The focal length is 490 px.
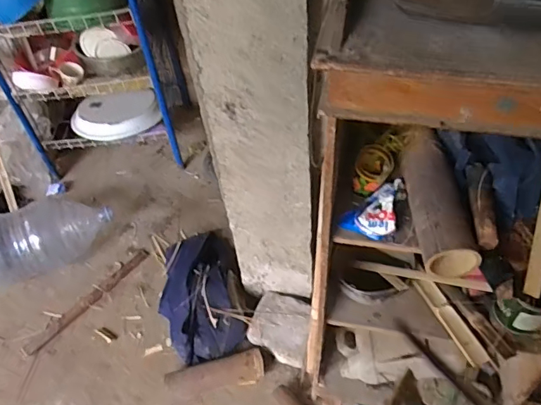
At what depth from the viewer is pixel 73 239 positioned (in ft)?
5.65

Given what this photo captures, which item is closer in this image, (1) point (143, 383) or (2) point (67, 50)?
(1) point (143, 383)

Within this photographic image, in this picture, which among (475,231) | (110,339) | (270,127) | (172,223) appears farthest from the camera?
(172,223)

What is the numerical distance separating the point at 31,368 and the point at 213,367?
0.59 meters

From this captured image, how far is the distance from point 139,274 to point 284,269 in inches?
22.10

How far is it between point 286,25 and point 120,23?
887mm

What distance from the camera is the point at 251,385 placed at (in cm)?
142.2

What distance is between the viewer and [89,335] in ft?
5.25

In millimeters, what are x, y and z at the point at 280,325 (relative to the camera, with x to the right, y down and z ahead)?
(29, 366, 1467)

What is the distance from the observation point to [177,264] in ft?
5.46

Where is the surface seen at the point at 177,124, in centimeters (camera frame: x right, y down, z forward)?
(-39.5, -32.8, 208.7)

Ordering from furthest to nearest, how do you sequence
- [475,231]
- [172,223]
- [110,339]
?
[172,223] → [110,339] → [475,231]

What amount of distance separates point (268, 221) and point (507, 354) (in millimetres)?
627

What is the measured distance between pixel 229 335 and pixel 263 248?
27.4 centimetres

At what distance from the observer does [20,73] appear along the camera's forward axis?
5.462 ft

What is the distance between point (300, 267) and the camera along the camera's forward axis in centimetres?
146.3

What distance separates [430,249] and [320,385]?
0.70 m

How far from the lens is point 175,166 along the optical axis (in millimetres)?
2036

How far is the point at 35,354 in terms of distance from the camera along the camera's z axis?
1577 millimetres

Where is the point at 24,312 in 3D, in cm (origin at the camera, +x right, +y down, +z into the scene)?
(-81.9, 36.6, 164.1)

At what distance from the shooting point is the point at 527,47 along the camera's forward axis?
598 millimetres

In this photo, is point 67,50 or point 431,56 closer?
point 431,56

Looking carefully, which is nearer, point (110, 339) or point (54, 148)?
point (110, 339)
